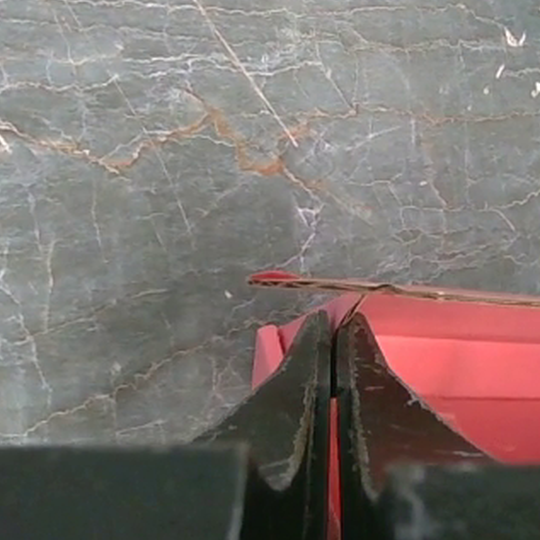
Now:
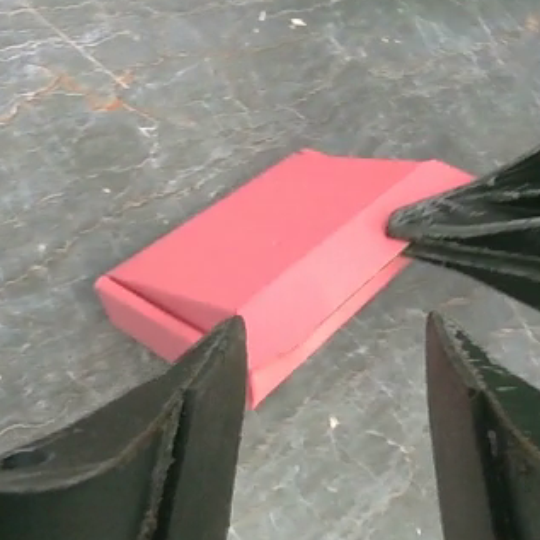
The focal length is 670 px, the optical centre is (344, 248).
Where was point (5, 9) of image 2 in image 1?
[166, 1]
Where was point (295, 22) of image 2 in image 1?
[539, 88]
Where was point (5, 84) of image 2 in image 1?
[136, 112]
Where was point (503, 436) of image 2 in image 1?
on the gripper
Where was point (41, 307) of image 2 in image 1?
hidden
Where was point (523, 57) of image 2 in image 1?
out of view
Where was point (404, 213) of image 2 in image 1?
out of view
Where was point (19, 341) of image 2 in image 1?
hidden
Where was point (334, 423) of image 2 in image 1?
out of view
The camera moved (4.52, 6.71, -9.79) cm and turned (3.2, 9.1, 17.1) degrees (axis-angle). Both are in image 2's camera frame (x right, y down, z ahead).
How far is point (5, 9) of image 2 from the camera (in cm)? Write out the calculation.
Same point in image 1: (166, 1)
Lens distortion: small
With the camera's turn undone = (166, 1) rotated by (-3.2, -9.1, -17.1) degrees = (-13, 110)
Shift in y = 110 − 9 = 101 px
Pixels from centre = 110 − 248 = -138 px
Depth = (focal length × move down − pixels from centre × move ahead) ÷ shift = (670 × 6.71 − (-138) × (-9.79)) ÷ 101 = (4495.7 − 1351.02) ÷ 101 = 3144.68 ÷ 101 = 31.1 cm
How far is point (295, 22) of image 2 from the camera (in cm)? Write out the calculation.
Same point in image 1: (539, 88)
Lens distortion: small
With the camera's turn undone = (539, 88) rotated by (-3.2, -9.1, -17.1) degrees = (380, 98)
Shift in x = 380 − 295 = 85 px
Pixels from centre = 380 − 344 = 36 px
Depth = (focal length × move right − pixels from centre × move ahead) ÷ shift = (670 × 4.52 − 36 × (-9.79)) ÷ 85 = (3028.4 − (-352.44)) ÷ 85 = 3380.84 ÷ 85 = 39.8 cm
